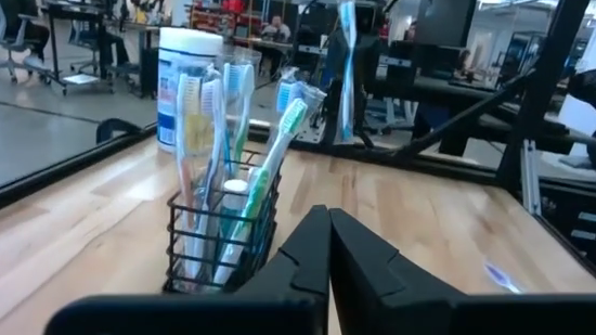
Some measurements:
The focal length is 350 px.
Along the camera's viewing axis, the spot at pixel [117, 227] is 39.3 centimeters out.
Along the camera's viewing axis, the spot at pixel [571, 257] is 42.7 centimeters out.
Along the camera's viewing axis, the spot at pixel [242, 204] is 28.8 centimeters out.
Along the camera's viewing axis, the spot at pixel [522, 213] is 51.7 centimeters out.
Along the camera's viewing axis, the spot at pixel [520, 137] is 68.3 centimeters out.
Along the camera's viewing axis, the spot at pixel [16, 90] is 341.9 centimeters out.
